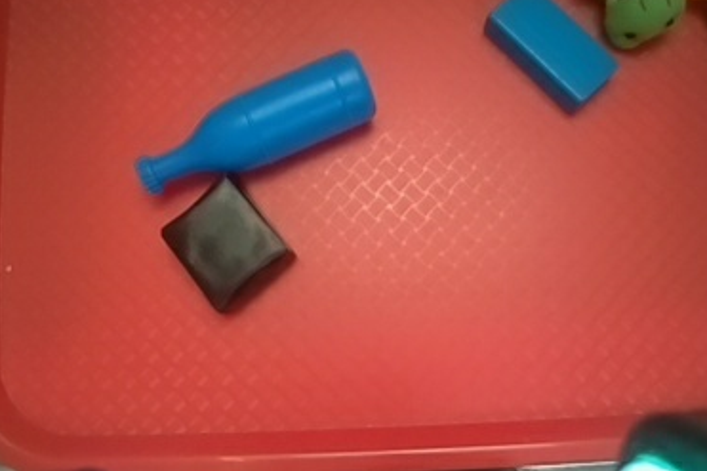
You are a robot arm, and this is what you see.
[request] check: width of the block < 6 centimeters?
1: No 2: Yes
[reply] 2
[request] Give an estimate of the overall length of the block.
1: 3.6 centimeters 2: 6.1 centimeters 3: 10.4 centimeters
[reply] 2
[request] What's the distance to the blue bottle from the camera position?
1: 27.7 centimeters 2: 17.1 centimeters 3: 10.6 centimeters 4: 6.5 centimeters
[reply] 1
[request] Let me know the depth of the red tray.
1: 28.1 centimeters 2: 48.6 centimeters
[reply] 1
